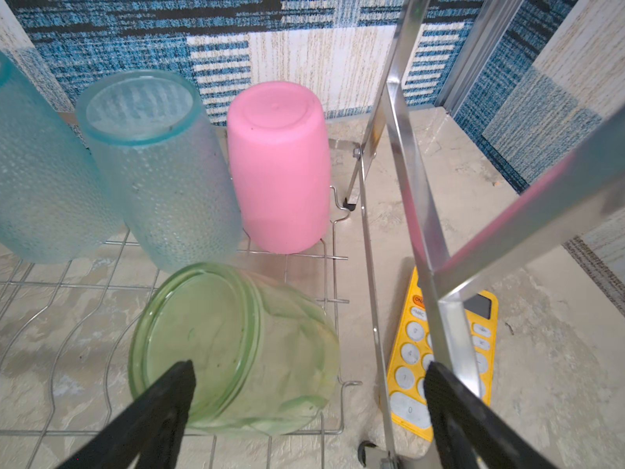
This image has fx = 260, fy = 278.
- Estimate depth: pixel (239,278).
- 4.6 inches
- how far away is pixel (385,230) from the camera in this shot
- 12.5 inches
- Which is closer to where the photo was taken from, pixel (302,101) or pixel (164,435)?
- pixel (164,435)
